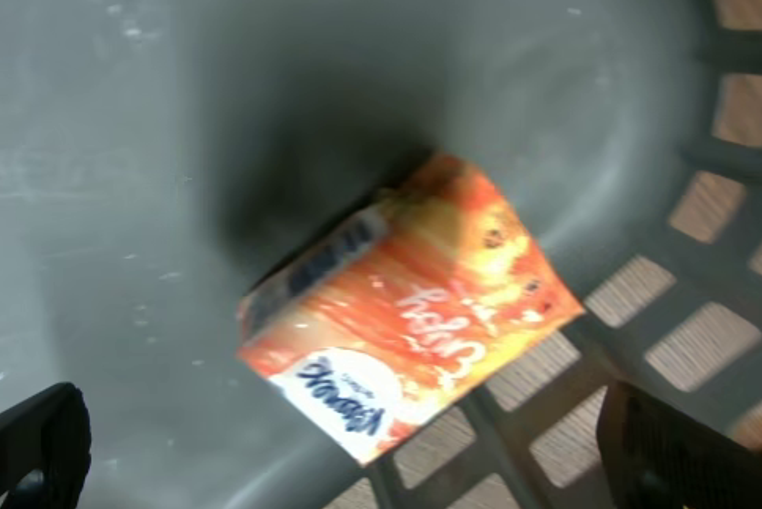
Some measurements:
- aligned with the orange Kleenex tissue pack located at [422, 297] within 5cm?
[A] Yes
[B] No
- [A]
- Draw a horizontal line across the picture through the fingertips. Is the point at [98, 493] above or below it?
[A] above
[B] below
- [B]
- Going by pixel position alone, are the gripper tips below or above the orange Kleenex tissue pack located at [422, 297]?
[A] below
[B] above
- [A]
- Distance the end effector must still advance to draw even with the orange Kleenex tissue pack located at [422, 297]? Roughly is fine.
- 3cm.
